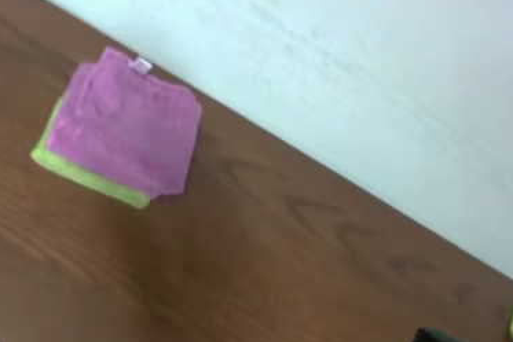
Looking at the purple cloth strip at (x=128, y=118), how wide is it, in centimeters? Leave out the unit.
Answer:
16.3
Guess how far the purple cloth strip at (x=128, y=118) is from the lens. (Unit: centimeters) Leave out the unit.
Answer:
52.6
